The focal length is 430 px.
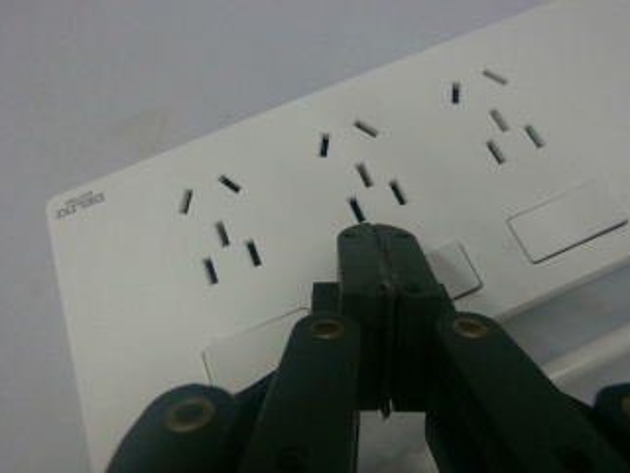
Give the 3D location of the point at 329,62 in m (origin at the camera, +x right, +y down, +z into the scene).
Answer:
(0.006, -0.070, 0.171)

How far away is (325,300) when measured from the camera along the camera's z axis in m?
0.086

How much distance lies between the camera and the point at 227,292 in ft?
0.386

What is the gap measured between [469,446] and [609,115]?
11.2 cm

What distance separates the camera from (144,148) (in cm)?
16.8

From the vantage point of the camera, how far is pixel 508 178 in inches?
4.68

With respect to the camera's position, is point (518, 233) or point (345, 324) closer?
point (345, 324)

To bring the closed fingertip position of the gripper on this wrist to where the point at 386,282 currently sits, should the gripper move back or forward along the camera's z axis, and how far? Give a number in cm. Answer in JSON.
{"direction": "back", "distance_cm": 3.3}

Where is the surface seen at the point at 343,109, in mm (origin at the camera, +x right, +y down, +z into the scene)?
(9, -40, 134)

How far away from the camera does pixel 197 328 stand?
115 millimetres

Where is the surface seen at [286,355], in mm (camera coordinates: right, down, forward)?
(-4, 18, 66)

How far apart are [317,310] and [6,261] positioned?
134mm

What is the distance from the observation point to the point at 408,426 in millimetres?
108

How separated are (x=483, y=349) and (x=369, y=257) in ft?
0.096

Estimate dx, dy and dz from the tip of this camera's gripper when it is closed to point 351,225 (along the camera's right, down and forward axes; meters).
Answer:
(-0.004, -0.009, 0.007)

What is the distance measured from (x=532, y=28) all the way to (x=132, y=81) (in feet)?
0.502

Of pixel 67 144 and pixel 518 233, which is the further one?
pixel 67 144

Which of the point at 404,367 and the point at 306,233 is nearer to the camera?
the point at 404,367

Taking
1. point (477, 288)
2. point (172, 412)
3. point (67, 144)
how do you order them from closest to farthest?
point (172, 412), point (477, 288), point (67, 144)

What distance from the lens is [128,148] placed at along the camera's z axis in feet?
0.554

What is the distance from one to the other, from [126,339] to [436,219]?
3.54 inches

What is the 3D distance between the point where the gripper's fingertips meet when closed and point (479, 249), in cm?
3.0

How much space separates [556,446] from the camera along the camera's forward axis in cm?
4.7

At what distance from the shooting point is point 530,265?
0.360 ft

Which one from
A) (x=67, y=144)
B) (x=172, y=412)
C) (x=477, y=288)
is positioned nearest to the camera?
(x=172, y=412)

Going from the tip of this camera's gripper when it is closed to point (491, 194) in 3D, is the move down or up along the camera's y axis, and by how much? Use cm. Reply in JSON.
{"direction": "up", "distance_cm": 1.8}

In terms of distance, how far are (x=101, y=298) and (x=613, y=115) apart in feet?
0.514
